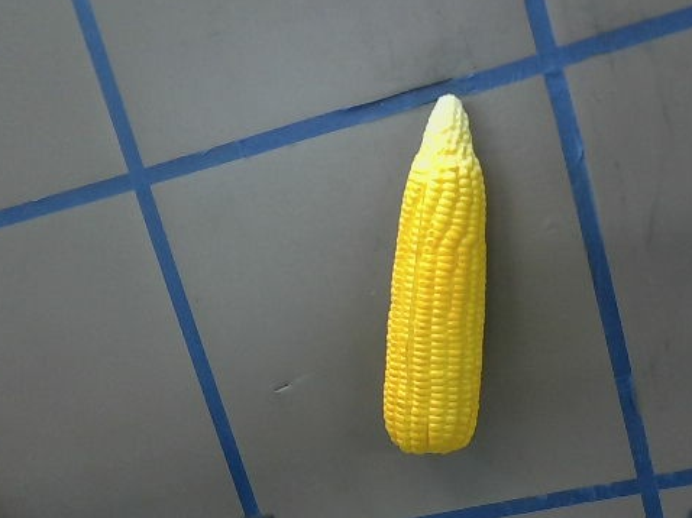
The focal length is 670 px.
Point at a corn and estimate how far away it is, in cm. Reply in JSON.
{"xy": [437, 279], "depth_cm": 32.9}
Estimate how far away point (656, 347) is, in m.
0.367
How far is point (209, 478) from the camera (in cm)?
41.7
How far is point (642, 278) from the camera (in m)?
0.360
